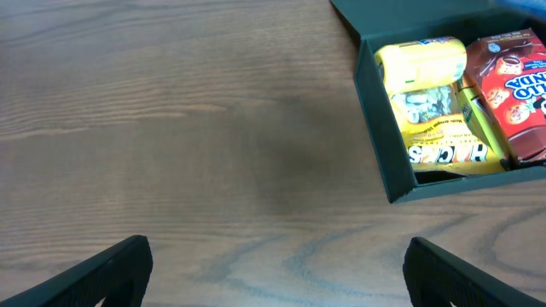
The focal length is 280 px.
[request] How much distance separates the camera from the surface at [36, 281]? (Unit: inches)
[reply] Maybe 13.9 inches.
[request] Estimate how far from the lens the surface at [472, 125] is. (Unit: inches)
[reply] 12.3 inches, roughly.
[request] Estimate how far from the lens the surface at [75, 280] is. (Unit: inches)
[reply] The camera is 2.5 inches from the surface at [75, 280].
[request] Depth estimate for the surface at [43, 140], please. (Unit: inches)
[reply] I'd estimate 16.7 inches.
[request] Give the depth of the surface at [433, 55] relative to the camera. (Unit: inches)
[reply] Estimated at 12.0 inches.
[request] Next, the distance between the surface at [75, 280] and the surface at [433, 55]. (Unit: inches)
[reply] That's roughly 14.1 inches.
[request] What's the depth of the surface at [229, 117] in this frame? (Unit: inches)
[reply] The surface at [229, 117] sits about 15.6 inches away.
